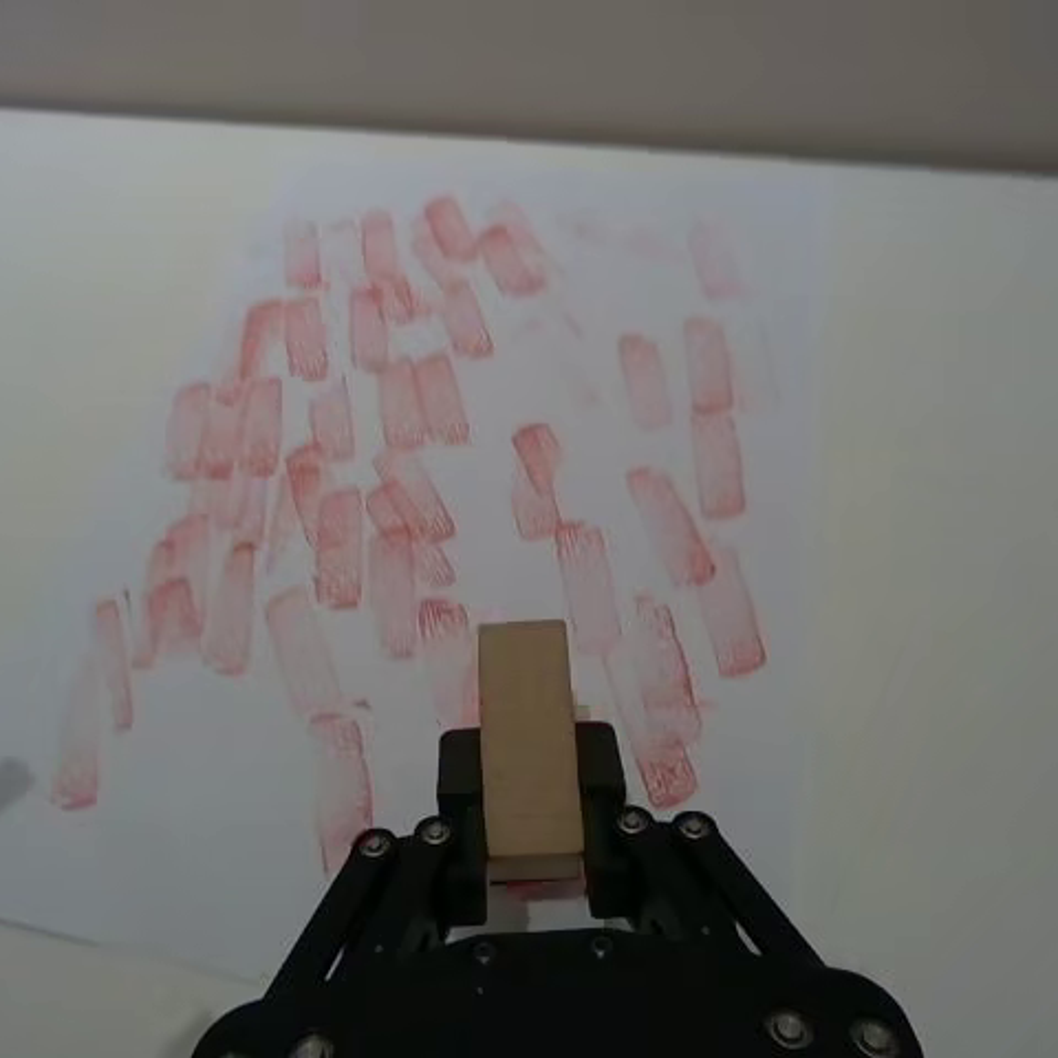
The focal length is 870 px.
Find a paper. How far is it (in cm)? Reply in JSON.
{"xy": [490, 391], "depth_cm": 27.6}
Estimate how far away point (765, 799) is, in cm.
19.8
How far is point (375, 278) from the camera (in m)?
0.312
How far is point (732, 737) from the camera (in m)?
0.206
